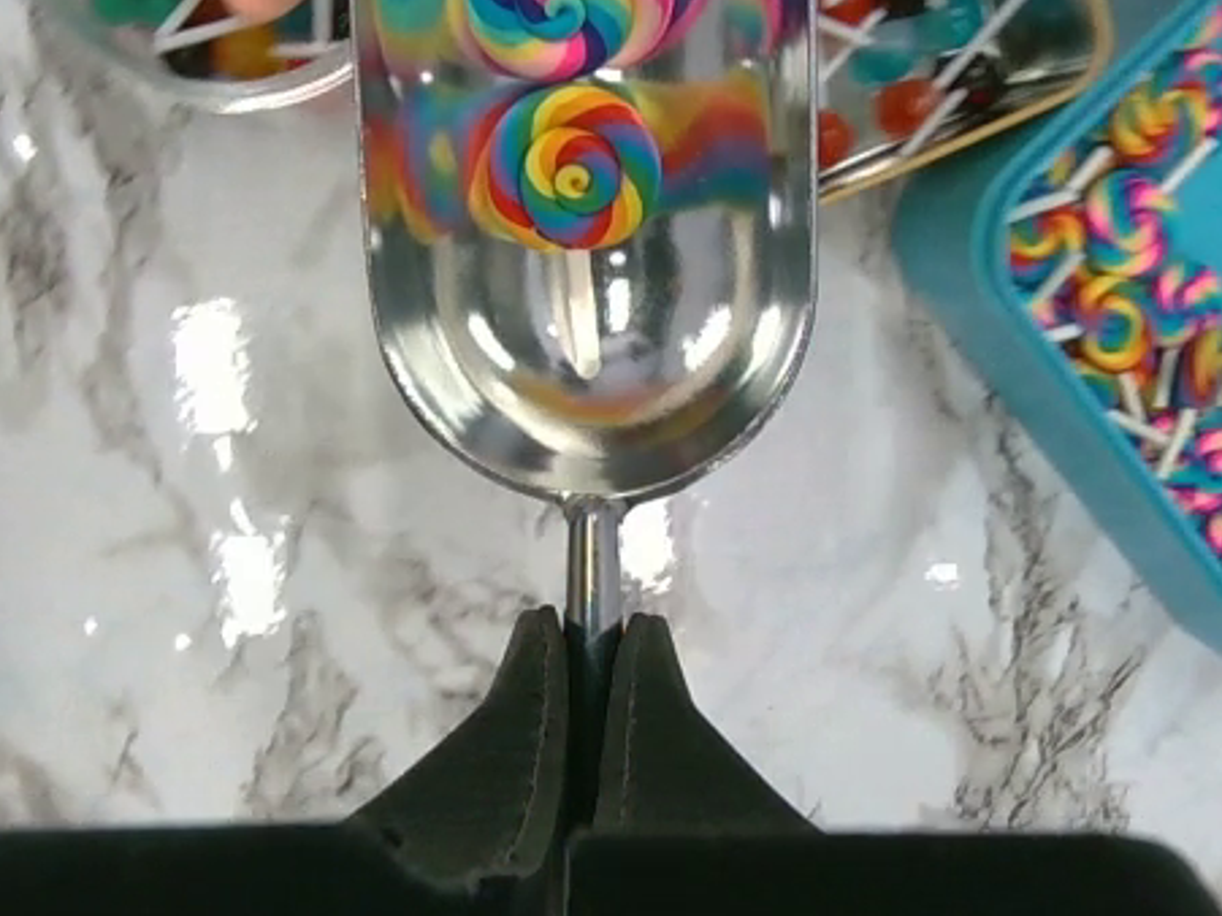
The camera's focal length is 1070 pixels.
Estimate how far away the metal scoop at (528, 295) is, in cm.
12.3
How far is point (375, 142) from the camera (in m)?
0.117
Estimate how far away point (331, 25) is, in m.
0.226
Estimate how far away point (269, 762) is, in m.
0.301
